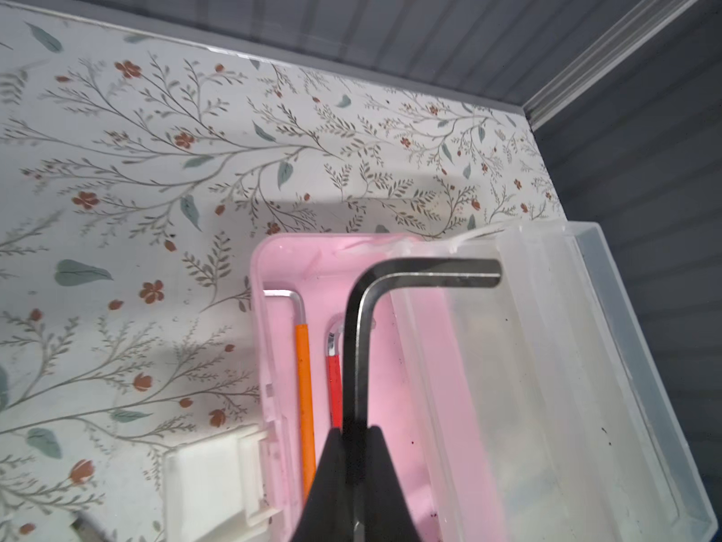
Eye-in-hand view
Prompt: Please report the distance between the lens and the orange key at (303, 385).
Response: Close to 24.3cm.

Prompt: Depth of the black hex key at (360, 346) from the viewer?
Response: The depth is 9.3cm.

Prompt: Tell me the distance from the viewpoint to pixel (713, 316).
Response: It's about 44.6cm away.

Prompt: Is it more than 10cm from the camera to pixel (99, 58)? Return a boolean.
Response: True

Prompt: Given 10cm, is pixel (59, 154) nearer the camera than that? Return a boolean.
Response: False

